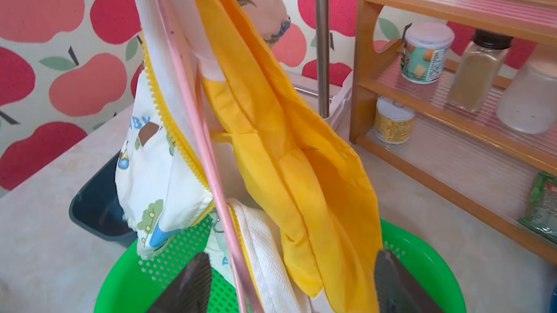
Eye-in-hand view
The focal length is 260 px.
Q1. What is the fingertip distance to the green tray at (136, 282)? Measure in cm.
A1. The fingertips are 35.3 centimeters from the green tray.

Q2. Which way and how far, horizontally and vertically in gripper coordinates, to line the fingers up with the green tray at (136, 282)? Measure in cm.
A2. Move 20.3 centimeters left and 24.6 centimeters down.

